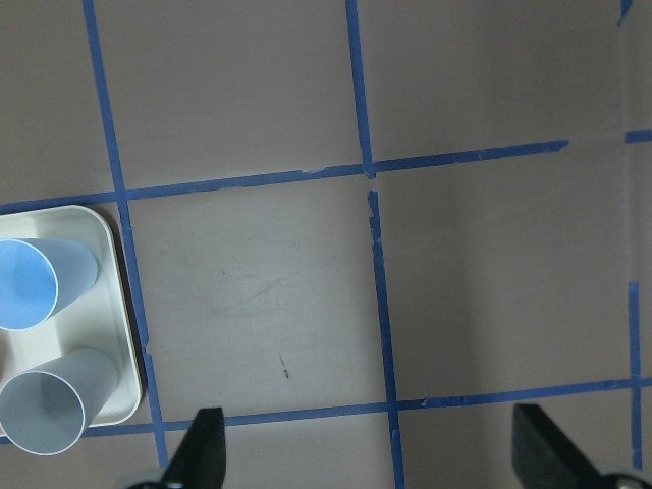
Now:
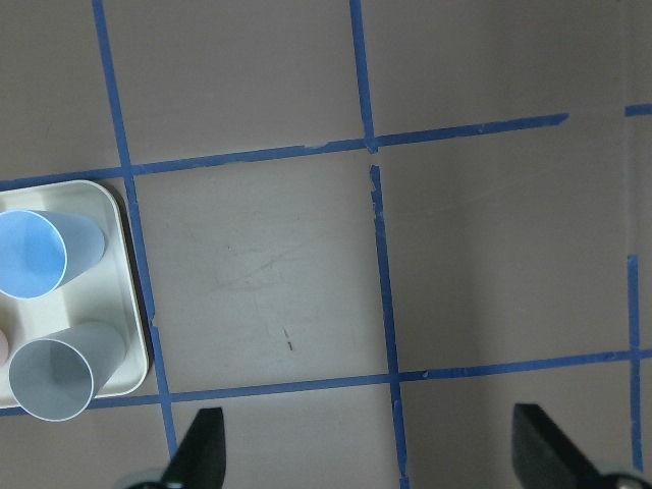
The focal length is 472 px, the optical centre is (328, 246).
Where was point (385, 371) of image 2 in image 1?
[383, 399]
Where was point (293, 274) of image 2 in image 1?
[290, 301]
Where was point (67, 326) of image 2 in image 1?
[59, 355]
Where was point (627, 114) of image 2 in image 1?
[627, 140]
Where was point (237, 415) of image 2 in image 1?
[233, 444]
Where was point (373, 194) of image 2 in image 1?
[371, 219]
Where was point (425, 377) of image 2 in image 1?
[423, 406]
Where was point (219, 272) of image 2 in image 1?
[214, 298]
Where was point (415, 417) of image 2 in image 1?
[413, 446]
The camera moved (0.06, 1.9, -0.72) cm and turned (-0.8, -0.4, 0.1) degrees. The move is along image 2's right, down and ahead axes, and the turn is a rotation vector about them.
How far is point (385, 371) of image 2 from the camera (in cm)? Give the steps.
In image 1: (383, 399)
Lens distortion: small
Without the rotation = (383, 399) rotated by (0.8, 0.4, -0.1) degrees = (386, 392)
Disparity in y = 392 - 371 = 21 px
Pixels from centre = 392 - 246 = 146 px
Depth = (focal length · move down - pixels from centre · move ahead) / disparity = (472 · 1.9 - 146 · (-0.72)) / 21 = (896.8 - (-105.12)) / 21 = 1001.92 / 21 = 47.7 cm
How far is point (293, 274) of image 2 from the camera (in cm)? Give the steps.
In image 1: (290, 301)
Lens distortion: small
Without the rotation = (290, 301) rotated by (0.8, 0.4, -0.1) degrees = (293, 294)
Disparity in y = 294 - 274 = 20 px
Pixels from centre = 294 - 246 = 48 px
Depth = (focal length · move down - pixels from centre · move ahead) / disparity = (472 · 1.9 - 48 · (-0.72)) / 20 = (896.8 - (-34.56)) / 20 = 931.36 / 20 = 46.6 cm
